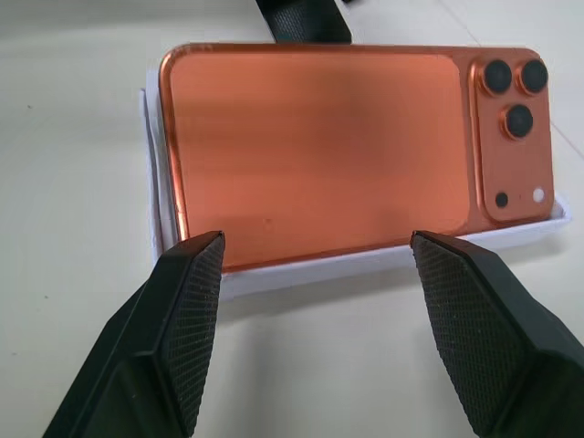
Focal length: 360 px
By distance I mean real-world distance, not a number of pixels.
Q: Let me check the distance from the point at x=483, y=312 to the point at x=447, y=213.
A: 8.7 centimetres
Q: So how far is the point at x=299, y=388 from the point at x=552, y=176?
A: 14.9 centimetres
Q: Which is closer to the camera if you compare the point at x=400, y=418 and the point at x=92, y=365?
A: The point at x=92, y=365
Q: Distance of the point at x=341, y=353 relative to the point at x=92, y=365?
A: 8.8 centimetres
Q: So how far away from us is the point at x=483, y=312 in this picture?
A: 6.6 centimetres
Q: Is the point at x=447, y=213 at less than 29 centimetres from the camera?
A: Yep
